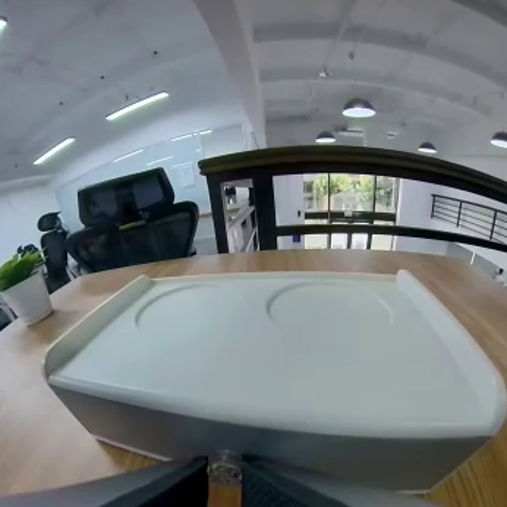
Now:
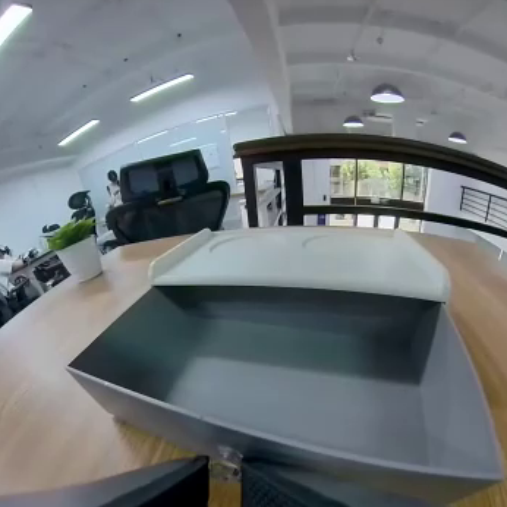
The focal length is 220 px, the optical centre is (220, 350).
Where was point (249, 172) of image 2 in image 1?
[217, 190]
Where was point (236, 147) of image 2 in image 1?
[202, 164]
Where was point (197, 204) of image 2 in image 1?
[166, 225]
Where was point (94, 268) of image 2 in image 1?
[42, 309]
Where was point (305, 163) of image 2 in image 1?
[277, 179]
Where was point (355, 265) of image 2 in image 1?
[352, 362]
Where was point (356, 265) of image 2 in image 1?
[355, 362]
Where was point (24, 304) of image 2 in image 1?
out of view
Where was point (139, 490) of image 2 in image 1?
on the gripper
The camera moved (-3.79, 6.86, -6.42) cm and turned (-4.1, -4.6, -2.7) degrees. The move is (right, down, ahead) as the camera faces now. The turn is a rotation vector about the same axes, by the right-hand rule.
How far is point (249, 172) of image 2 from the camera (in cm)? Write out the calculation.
Same point in image 1: (217, 190)
Lens distortion: too large to triangulate
Depth by eye: about 62.3 cm
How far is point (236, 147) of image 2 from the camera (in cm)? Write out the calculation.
Same point in image 1: (202, 164)
Lens distortion: too large to triangulate
Depth by eye: about 56.7 cm
